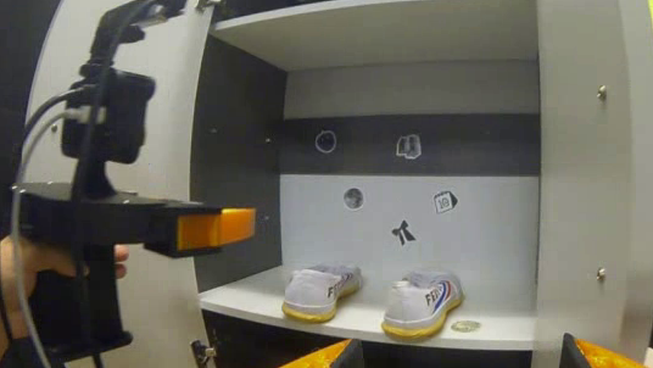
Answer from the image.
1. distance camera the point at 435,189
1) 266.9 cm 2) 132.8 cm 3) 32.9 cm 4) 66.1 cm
4
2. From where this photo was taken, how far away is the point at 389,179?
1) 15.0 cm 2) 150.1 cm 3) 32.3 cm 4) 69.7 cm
4
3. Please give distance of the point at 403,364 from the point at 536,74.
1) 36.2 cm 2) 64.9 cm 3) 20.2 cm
2
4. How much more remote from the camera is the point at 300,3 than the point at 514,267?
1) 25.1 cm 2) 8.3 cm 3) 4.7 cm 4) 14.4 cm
4
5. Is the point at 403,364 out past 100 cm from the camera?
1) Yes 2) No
2
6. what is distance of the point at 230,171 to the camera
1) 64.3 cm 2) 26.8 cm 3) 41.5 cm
1
